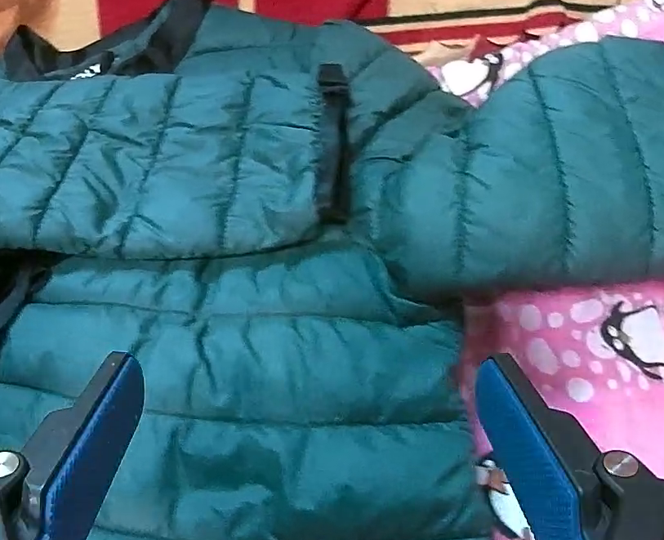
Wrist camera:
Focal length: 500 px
camera depth of the point at <20, 160>:
242 mm
d(the point at <20, 160>, the point at <553, 215>):
271 mm
more remote of the point at <126, 241> and the point at <504, 65>:
the point at <504, 65>
measured distance the point at <452, 144> to the point at <610, 199>:
77 mm
the point at <610, 199> observed depth:
188 mm
the point at <422, 341> or the point at <452, 144> in front:
the point at <422, 341>
the point at <553, 215> camera distance:
188 mm
